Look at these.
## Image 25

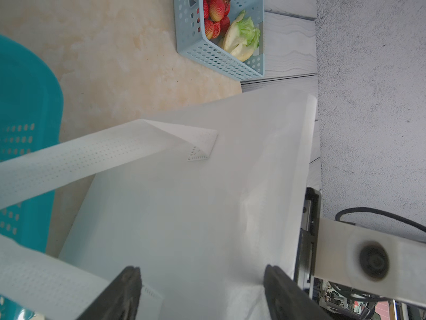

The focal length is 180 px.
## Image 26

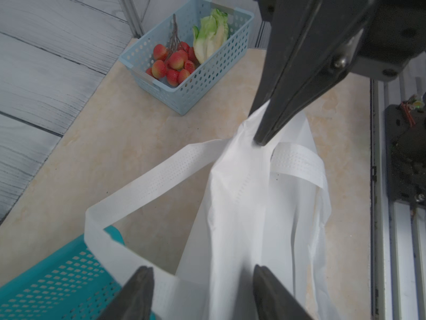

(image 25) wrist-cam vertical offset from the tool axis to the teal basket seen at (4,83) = Up 8.1 cm
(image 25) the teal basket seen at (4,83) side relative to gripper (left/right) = Left
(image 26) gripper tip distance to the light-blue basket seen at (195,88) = 39.0 cm
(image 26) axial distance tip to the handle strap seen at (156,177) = 7.1 cm
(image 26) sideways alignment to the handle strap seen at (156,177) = Left 3.4 cm
